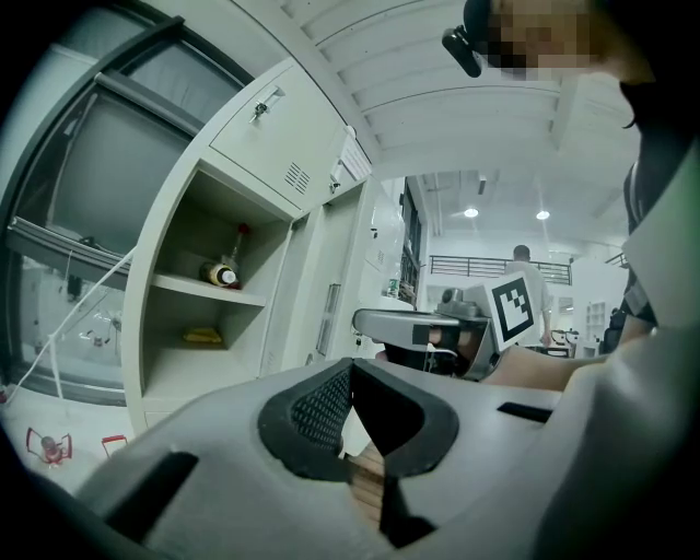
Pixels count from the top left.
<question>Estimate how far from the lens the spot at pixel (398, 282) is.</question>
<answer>Approx. 100.1 cm</answer>
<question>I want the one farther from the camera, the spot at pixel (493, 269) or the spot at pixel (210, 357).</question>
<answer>The spot at pixel (493, 269)</answer>
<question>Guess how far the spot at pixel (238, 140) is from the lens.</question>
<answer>Approx. 23.6 cm</answer>
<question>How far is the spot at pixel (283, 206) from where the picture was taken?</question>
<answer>Approx. 35.5 cm</answer>
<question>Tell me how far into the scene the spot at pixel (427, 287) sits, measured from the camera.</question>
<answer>Approx. 570.3 cm</answer>
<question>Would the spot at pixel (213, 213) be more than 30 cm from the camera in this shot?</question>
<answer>Yes</answer>
